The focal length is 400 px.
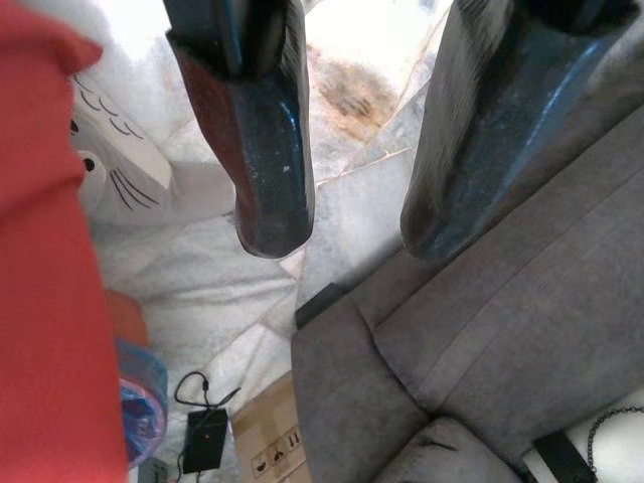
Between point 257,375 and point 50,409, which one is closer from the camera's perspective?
point 50,409

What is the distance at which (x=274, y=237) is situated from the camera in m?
0.087

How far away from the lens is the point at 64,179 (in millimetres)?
365

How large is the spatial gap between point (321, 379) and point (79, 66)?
63.0 centimetres

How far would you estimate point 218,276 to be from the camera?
0.848 metres

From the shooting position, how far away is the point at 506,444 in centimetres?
71.9

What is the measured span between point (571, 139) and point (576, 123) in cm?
5.0

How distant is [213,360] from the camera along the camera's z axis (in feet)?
3.145

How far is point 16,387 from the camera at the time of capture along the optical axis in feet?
0.853

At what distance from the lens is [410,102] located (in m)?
0.785

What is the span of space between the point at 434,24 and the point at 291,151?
795 mm

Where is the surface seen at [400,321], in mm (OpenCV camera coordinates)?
(136, 137, 714)

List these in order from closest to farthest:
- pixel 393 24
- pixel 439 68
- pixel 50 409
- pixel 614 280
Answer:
pixel 439 68 < pixel 50 409 < pixel 614 280 < pixel 393 24

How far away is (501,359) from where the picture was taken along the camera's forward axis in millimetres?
608

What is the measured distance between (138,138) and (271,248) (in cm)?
59.3

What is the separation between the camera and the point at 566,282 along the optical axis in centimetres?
60.1

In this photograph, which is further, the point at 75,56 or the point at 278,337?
the point at 278,337

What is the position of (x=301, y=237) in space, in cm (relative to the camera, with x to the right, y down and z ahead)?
(-0.5, -0.2, 9.1)

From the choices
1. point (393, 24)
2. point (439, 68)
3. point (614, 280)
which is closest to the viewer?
point (439, 68)

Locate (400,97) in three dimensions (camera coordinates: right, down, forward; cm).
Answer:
(14.8, -28.9, 77.3)

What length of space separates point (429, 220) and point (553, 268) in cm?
62.5

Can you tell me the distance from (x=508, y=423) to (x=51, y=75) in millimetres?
808

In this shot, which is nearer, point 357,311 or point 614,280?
point 614,280
